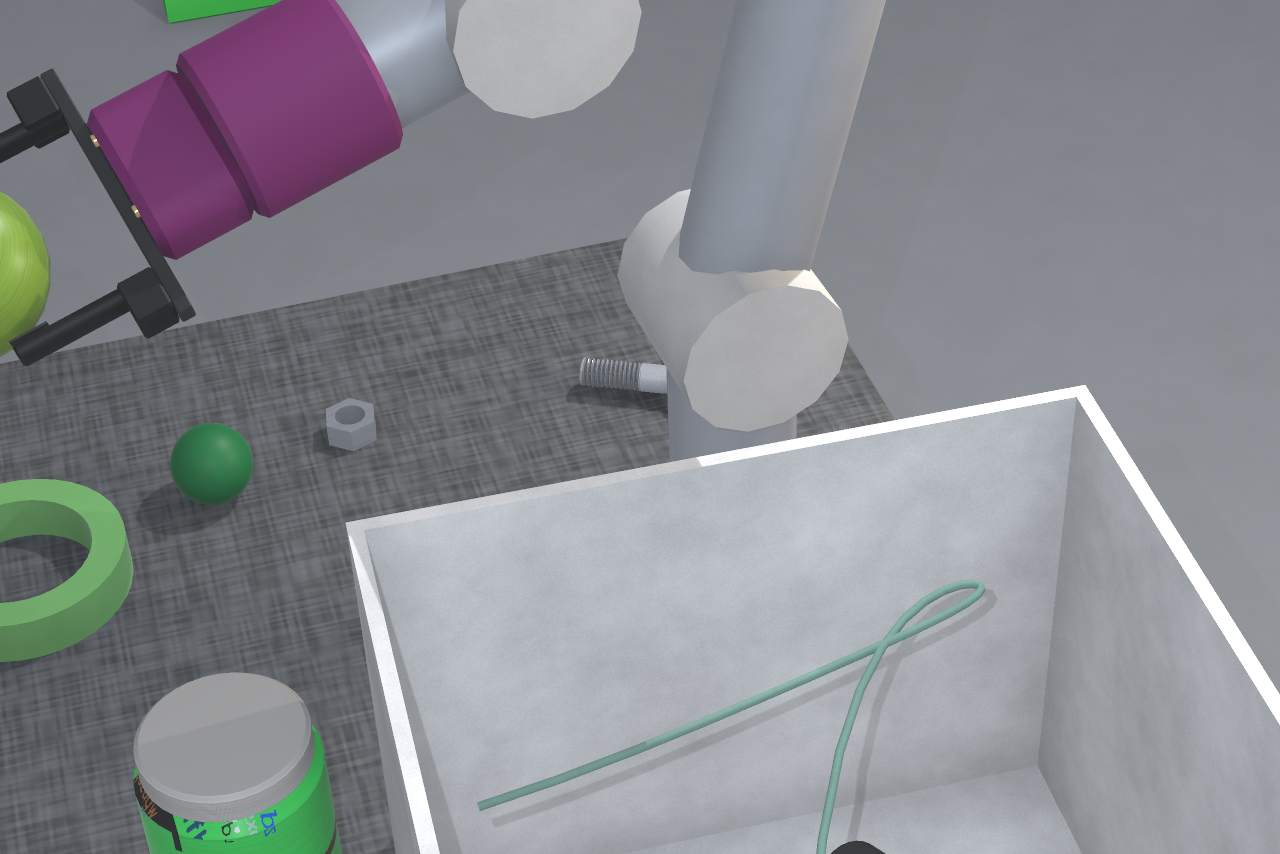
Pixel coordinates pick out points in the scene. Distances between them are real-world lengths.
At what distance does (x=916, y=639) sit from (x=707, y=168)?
219 millimetres

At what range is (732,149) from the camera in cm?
99.3

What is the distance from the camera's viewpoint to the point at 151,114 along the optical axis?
915 millimetres

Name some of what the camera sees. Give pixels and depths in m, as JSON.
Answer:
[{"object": "ball", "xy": [211, 463], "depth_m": 1.231}]

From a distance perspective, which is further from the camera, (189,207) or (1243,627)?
(1243,627)

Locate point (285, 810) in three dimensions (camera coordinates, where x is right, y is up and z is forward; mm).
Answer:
(-139, -151, 942)

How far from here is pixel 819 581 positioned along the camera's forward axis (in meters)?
0.988

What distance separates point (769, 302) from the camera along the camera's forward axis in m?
1.012

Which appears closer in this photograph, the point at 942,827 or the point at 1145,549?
the point at 1145,549

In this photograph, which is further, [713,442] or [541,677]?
[713,442]

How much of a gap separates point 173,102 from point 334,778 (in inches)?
13.67

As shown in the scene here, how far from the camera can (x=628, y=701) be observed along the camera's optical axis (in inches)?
39.55

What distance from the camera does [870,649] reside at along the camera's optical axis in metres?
0.928

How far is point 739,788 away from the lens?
1056 millimetres

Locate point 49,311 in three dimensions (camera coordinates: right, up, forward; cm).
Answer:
(-61.1, 12.0, 248.1)

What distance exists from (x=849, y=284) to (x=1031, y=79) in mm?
453

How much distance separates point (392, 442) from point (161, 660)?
7.48 inches

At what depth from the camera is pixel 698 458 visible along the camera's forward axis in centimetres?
93.6
